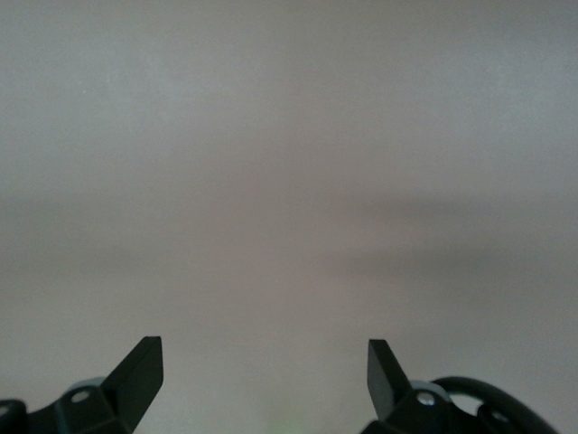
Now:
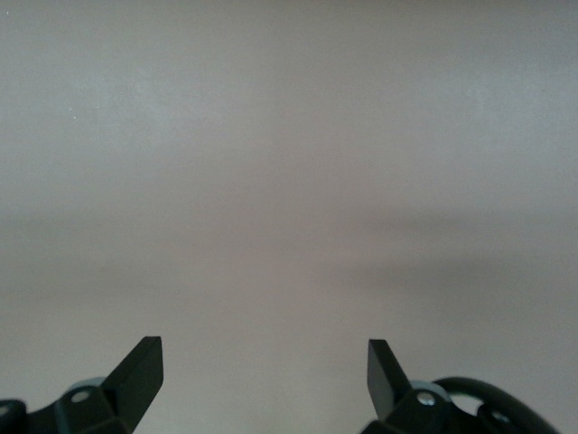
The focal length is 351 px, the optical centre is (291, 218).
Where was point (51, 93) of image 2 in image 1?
[59, 65]
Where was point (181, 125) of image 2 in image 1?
[193, 100]
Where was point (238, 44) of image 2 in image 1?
[253, 15]
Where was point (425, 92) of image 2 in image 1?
[445, 68]
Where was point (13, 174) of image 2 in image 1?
[23, 149]
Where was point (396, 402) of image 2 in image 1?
on the gripper
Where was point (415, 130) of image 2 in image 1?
[433, 107]
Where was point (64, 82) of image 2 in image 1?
[73, 54]
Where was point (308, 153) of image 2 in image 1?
[323, 130]
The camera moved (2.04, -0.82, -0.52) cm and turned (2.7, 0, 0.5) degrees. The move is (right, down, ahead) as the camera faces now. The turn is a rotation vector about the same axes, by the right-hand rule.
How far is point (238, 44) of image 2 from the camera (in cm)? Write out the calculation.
In image 1: (253, 15)
Lens distortion: small
With the camera's turn undone = (253, 15) rotated by (-2.7, 0, -0.5) degrees = (252, 37)
Disparity in x = 252 − 238 = 14 px
Pixels from centre = 252 − 291 = -39 px
Depth = (focal length × move right − pixels from centre × move ahead) ÷ disparity = (351 × 2.04 − (-39) × (-0.52)) ÷ 14 = (716.04 − 20.28) ÷ 14 = 695.76 ÷ 14 = 49.7 cm
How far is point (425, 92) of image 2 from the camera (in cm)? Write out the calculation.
In image 1: (445, 68)
Lens distortion: small
With the camera's turn undone = (445, 68) rotated by (-2.7, 0, -0.5) degrees = (441, 86)
Disparity in x = 441 − 425 = 16 px
Pixels from centre = 441 − 291 = 150 px
Depth = (focal length × move right − pixels from centre × move ahead) ÷ disparity = (351 × 2.04 − 150 × (-0.52)) ÷ 16 = (716.04 − (-78)) ÷ 16 = 794.04 ÷ 16 = 49.6 cm
